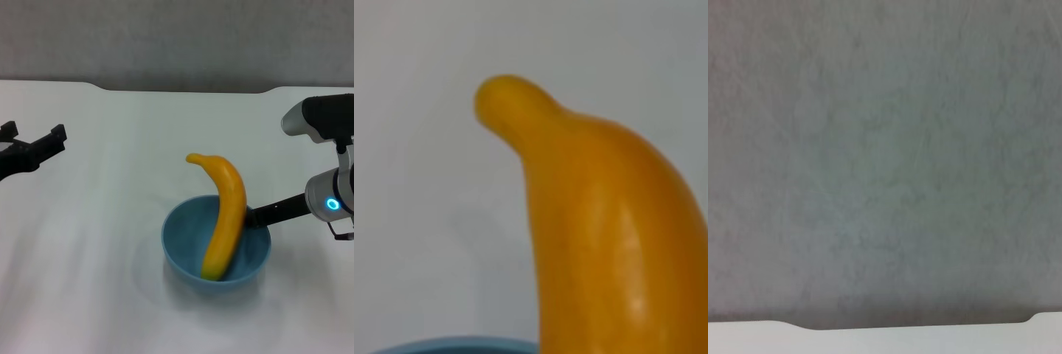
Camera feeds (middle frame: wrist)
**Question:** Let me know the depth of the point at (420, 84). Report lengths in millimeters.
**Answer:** ~367 mm.

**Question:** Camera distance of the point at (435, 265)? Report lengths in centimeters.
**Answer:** ~30.8 cm.

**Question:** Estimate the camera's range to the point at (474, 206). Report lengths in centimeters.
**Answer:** ~31.8 cm.

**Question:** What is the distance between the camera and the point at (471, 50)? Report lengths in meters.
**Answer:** ~0.370 m.

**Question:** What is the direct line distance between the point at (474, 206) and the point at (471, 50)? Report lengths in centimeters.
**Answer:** ~8.6 cm.

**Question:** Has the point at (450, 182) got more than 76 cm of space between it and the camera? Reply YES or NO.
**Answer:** NO.

